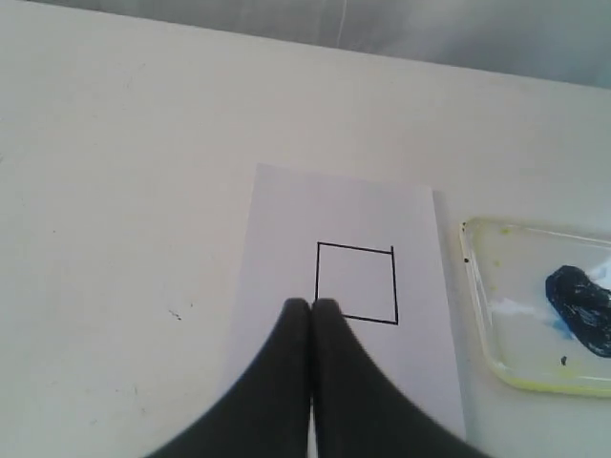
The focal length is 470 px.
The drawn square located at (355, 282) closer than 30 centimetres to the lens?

No.

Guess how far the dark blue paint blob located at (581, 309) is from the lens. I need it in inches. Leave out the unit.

19.4

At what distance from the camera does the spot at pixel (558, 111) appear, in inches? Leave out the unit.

28.2

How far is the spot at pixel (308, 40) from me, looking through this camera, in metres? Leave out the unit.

0.779

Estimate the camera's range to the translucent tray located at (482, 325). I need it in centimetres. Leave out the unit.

46.7

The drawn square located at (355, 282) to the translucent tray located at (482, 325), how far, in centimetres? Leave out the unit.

13.1

